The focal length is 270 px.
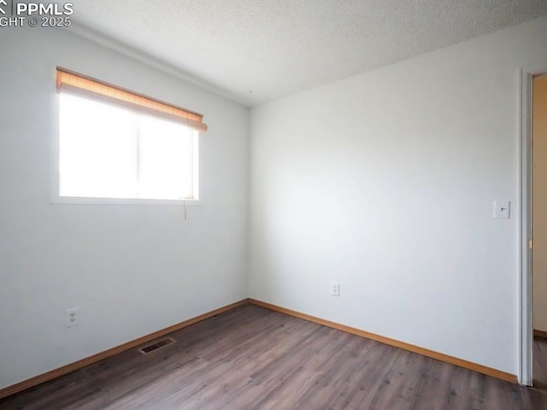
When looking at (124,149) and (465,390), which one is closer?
(465,390)

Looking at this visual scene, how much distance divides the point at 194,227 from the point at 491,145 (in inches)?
104

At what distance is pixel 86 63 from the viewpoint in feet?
6.59

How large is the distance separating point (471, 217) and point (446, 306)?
28.5 inches

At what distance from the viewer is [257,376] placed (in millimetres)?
1883

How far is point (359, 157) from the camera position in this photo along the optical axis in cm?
258

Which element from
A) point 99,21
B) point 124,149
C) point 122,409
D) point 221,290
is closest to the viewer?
point 122,409

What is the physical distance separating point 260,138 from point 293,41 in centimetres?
139

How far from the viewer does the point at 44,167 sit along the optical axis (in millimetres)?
1793

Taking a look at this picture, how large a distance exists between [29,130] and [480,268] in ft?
10.8

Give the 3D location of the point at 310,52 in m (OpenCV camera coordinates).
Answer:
(0.30, -1.25, 2.21)

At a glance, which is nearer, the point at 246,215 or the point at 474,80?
the point at 474,80

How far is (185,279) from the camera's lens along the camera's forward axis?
2.69 m

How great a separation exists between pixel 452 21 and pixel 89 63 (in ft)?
8.63

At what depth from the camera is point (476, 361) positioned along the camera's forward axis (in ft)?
6.53

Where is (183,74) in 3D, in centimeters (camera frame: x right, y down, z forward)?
(-87, -126, 258)

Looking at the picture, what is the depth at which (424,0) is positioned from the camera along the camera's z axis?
1.65 meters

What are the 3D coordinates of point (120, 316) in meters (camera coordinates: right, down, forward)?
(-1.27, 0.92, 2.19)

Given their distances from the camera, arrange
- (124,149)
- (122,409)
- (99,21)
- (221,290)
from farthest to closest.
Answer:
(221,290) > (124,149) > (99,21) > (122,409)

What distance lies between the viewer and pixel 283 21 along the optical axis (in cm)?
183

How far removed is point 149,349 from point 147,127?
1956 mm

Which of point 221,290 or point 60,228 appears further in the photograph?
point 221,290

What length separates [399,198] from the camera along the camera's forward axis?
2.35 meters
